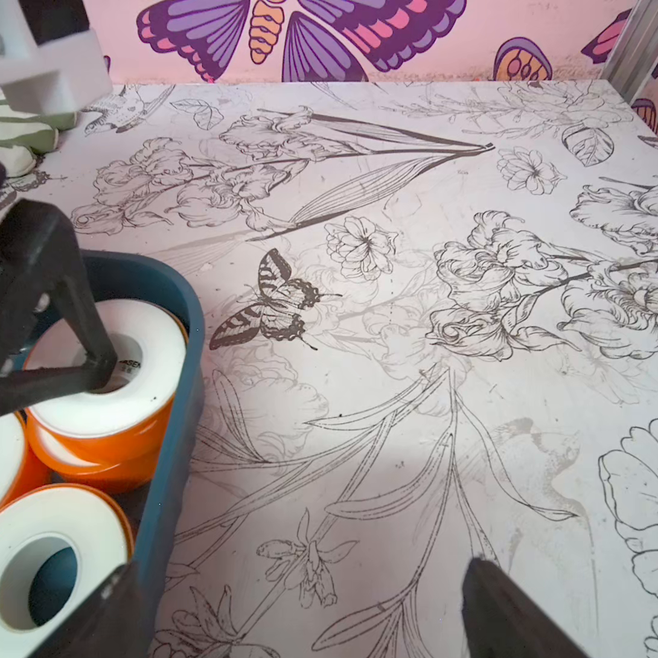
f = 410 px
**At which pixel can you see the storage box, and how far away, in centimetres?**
(172, 453), 14.9 centimetres

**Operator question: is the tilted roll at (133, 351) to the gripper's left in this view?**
yes

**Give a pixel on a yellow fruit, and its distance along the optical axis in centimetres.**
There isn't a yellow fruit in this view.

